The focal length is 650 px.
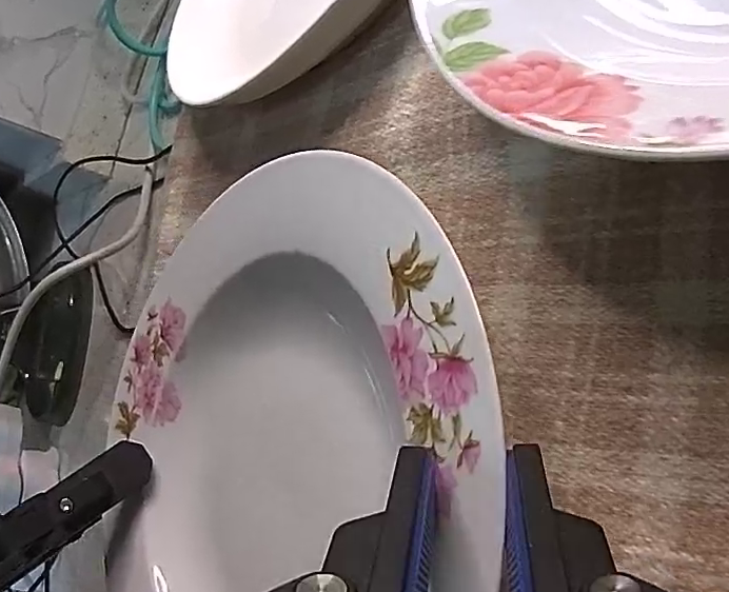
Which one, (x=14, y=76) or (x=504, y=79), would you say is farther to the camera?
(x=14, y=76)

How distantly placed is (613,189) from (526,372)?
51mm

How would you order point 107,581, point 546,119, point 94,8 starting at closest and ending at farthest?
point 546,119
point 107,581
point 94,8

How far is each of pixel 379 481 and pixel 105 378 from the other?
319 millimetres

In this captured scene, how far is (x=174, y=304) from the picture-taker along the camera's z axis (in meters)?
0.237

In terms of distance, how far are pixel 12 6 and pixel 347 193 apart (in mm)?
460

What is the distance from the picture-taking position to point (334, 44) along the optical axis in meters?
0.221

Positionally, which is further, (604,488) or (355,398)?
(355,398)

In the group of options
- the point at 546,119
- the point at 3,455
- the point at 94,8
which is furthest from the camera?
the point at 94,8

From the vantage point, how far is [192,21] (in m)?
0.305

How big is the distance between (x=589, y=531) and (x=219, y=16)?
11.76 inches

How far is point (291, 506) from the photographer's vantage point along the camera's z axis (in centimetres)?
18.6

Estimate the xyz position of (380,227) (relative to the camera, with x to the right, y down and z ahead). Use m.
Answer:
(0.004, -0.016, 0.151)

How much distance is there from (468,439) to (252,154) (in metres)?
0.188

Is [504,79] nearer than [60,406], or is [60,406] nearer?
[504,79]

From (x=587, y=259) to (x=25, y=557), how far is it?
0.202m

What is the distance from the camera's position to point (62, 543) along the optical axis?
0.685 ft

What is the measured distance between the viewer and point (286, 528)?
18.6 centimetres

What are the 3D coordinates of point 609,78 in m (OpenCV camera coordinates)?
(0.053, -0.049, 0.131)

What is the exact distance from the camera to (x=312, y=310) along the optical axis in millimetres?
183

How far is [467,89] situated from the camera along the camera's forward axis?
144 mm

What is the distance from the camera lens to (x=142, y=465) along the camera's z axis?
0.239 meters

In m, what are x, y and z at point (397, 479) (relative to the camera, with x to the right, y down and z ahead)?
(0.005, 0.032, 0.109)
